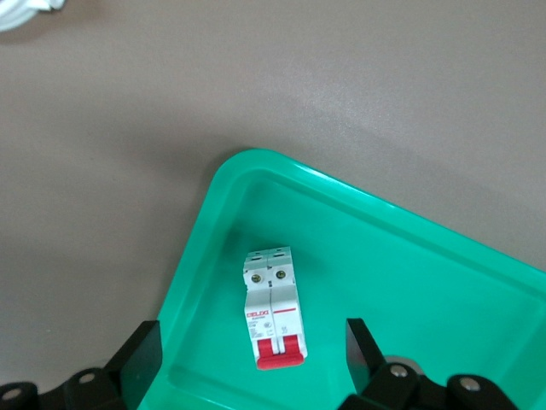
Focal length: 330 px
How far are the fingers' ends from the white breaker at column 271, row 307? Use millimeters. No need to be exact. 56 millimetres.
